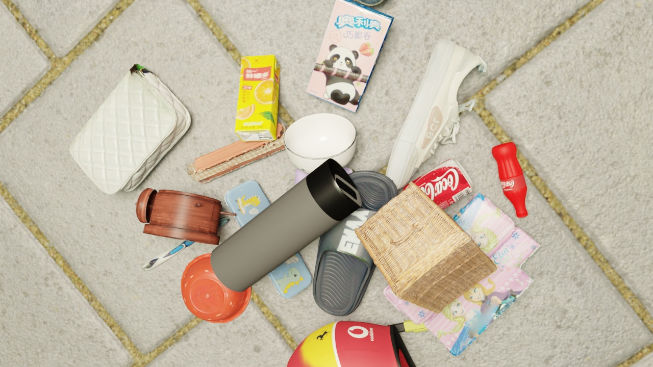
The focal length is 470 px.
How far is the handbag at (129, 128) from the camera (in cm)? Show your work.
Edges: (169, 89), (90, 180)
Physical size ≈ 20.2 cm
Apparent size = √((169 − 90)² + (180 − 89)²) = 121 px
Distance = focal length × physical size ÷ apparent size = 470 × 20.2 ÷ 121 = 78.5 cm
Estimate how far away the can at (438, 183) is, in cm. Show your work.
Edges: (426, 194), (465, 171)
Physical size ≈ 7.2 cm
Apparent size = √((465 − 426)² + (194 − 171)²) = 45 px
Distance = focal length × physical size ÷ apparent size = 470 × 7.2 ÷ 45 = 75.2 cm
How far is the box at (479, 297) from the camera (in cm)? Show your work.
Edges: (509, 217), (410, 320)
Physical size ≈ 22.8 cm
Apparent size = √((509 − 410)² + (320 − 217)²) = 143 px
Distance = focal length × physical size ÷ apparent size = 470 × 22.8 ÷ 143 = 74.9 cm
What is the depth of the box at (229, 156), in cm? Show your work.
Edges: (188, 174), (283, 133)
Physical size ≈ 17.5 cm
Apparent size = √((283 − 188)² + (174 − 133)²) = 103 px
Distance = focal length × physical size ÷ apparent size = 470 × 17.5 ÷ 103 = 79.9 cm
